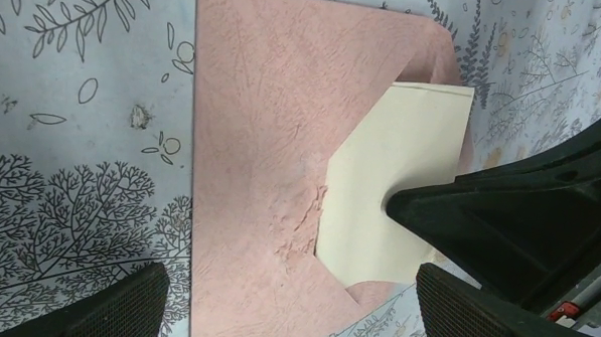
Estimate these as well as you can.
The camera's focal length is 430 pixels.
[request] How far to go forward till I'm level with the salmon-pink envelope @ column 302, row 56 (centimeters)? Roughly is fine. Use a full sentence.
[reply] For the fingertips to be even with the salmon-pink envelope @ column 302, row 56, the arm must advance 6 cm.
